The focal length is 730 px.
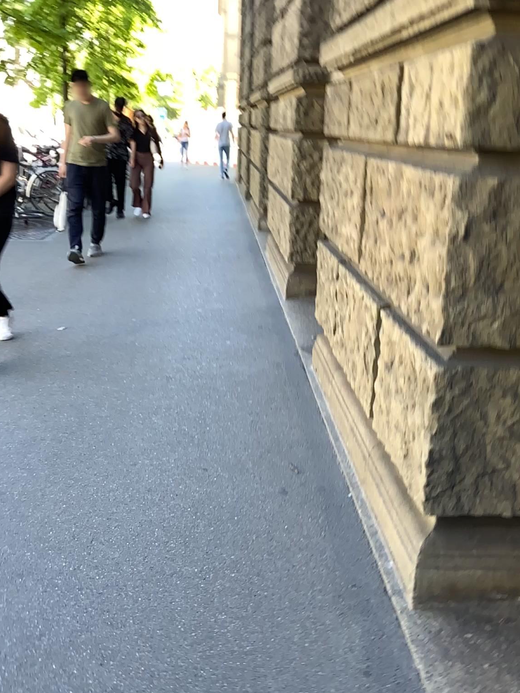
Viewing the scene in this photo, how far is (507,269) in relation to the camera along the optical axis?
189 cm

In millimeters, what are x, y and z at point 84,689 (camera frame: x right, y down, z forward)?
(-442, 861, 1852)

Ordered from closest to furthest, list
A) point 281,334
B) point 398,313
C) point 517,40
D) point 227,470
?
point 517,40 < point 398,313 < point 227,470 < point 281,334

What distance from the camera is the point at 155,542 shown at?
250cm

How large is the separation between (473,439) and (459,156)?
0.78 m

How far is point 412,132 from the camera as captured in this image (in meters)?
2.17

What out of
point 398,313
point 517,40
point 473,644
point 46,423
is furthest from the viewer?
point 46,423

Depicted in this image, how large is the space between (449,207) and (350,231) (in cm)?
130

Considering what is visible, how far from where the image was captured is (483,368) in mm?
1986

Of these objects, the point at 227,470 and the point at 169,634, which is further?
the point at 227,470

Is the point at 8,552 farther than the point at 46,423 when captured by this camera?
No

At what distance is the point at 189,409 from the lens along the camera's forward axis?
3626 mm

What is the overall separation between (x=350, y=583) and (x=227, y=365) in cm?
213

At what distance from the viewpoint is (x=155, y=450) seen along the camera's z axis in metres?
3.18

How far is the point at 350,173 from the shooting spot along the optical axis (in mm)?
3132

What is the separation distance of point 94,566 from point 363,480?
1.03 metres

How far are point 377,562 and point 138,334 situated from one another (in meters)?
2.80

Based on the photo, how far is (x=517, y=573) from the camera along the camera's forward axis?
2163 millimetres

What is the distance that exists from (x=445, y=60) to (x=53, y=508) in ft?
6.55

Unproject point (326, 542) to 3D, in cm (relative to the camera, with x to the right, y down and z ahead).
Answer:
(23, 67, 252)

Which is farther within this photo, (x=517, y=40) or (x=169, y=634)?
(x=169, y=634)

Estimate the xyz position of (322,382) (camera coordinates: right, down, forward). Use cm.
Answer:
(34, 19, 399)

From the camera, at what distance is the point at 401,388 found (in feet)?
7.55
